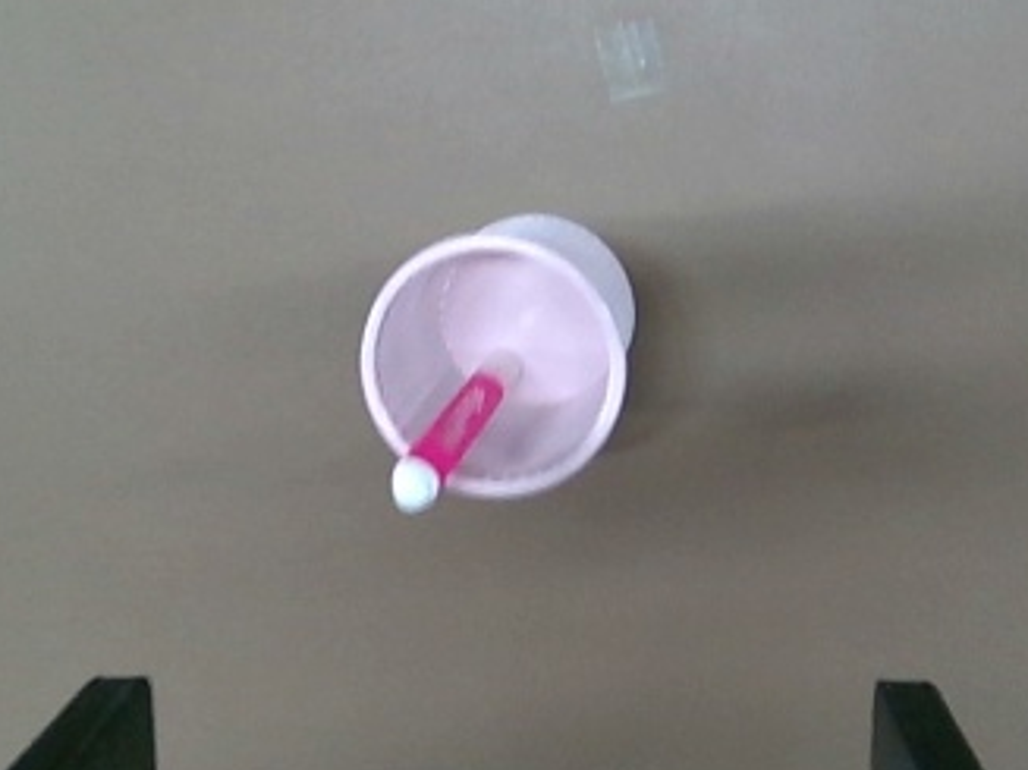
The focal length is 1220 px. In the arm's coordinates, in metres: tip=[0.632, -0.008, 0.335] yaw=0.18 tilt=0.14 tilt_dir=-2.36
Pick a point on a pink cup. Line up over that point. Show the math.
Pink cup: pixel (491, 284)
Going straight down, the gripper lands at: (663, 263)
Error right in the picture ≈ -0.063 m
Error up in the picture ≈ -0.002 m
Picture right, in the arm's axes = (cos(yaw), sin(yaw)) = (cos(0.18), sin(0.18)) = (0.984, 0.179)
Picture up, in the arm's axes = (-sin(yaw), cos(yaw)) = (-0.179, 0.984)
Move = error right × picture right + error up × picture up = -0.063 × (0.984, 0.179) + (-0.002) × (-0.179, 0.984) = (-0.062, -0.013) m
Goal = tip + move = (0.632, -0.008) + (-0.062, -0.013) = (0.570, -0.021) m
Distance to move = √((-0.062)² + (-0.013)²) = 0.063 m
Lined up already (within 0.02 m)? 0.063 ≥ 0.02, so no
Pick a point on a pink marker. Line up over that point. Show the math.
Pink marker: pixel (463, 422)
Going straight down, the gripper lands at: (663, 263)
Error right in the picture ≈ -0.063 m
Error up in the picture ≈ -0.039 m
Picture right, in the arm's axes = (cos(yaw), sin(yaw)) = (cos(0.18), sin(0.18)) = (0.984, 0.179)
Picture up, in the arm's axes = (-sin(yaw), cos(yaw)) = (-0.179, 0.984)
Move = error right × picture right + error up × picture up = -0.063 × (0.984, 0.179) + (-0.039) × (-0.179, 0.984) = (-0.055, -0.050) m
Goal = tip + move = (0.632, -0.008) + (-0.055, -0.050) = (0.577, -0.058) m
Distance to move = √((-0.055)² + (-0.050)²) = 0.074 m
Lined up already (within 0.02 m)? 0.074 ≥ 0.02, so no
